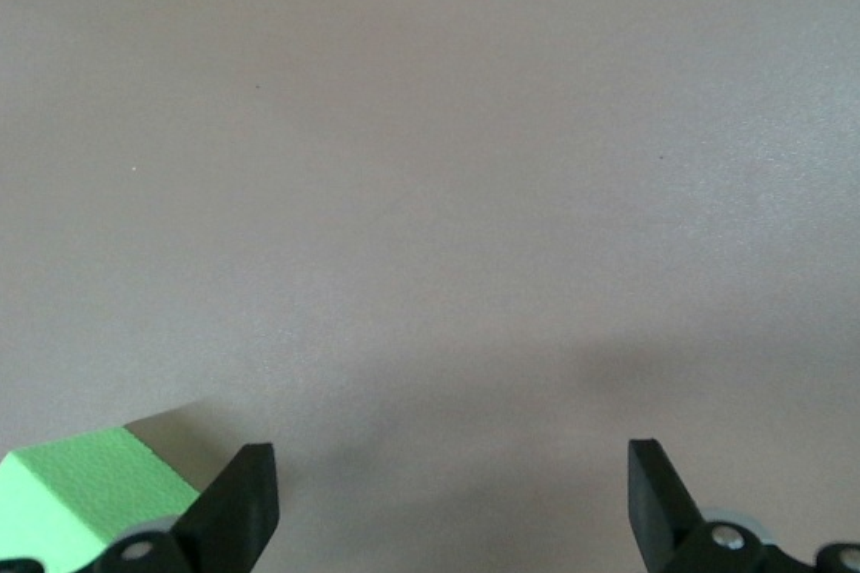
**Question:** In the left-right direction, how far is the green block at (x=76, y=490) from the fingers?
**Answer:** left 6.3 in

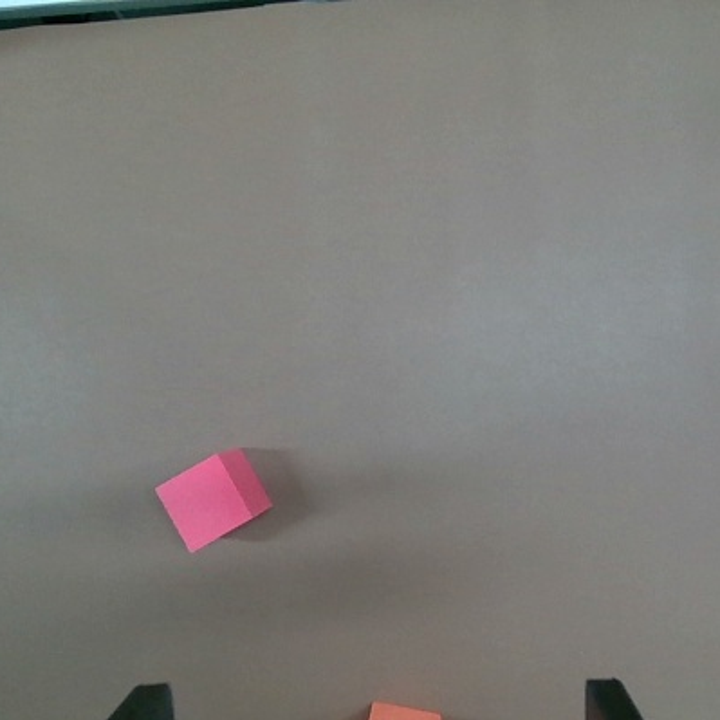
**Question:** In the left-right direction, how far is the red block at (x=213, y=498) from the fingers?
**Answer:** left 6.0 in

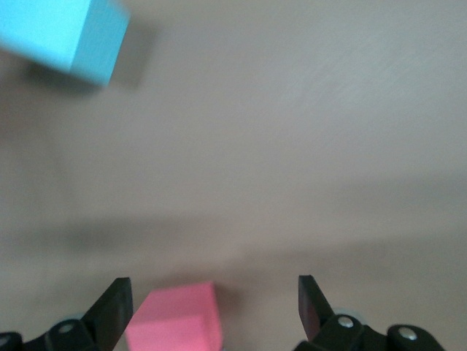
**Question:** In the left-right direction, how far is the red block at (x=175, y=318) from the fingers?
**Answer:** left 1.4 in

